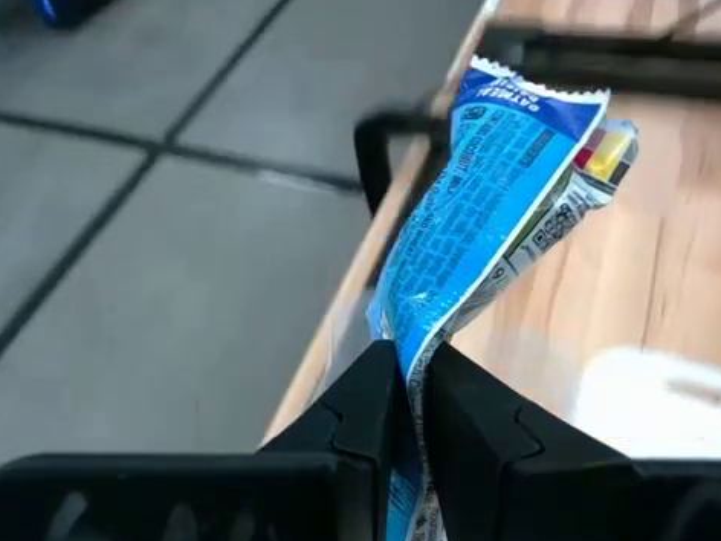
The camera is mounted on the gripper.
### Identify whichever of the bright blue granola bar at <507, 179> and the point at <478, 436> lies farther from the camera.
The bright blue granola bar at <507, 179>.

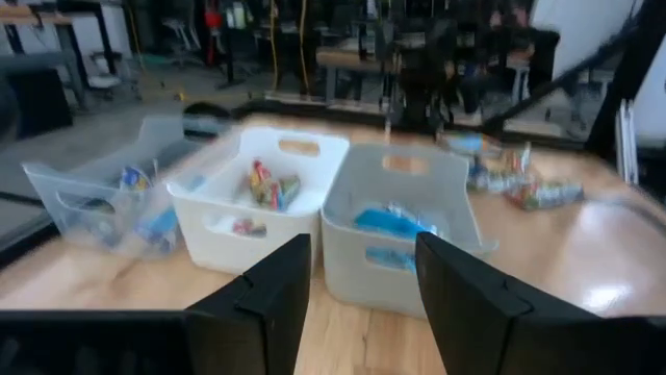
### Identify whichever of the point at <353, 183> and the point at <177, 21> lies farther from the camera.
The point at <177, 21>.

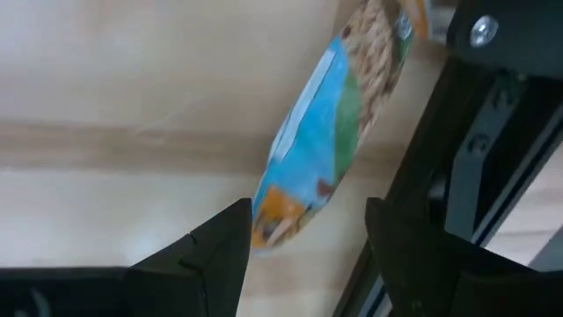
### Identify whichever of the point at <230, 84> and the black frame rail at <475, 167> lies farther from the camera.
The black frame rail at <475, 167>.

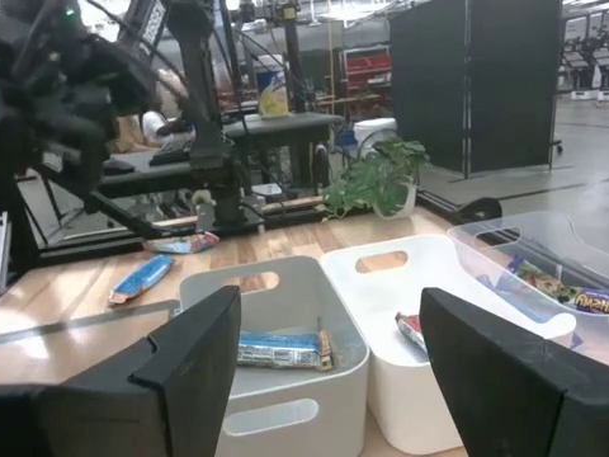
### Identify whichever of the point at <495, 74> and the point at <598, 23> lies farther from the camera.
The point at <598, 23>.

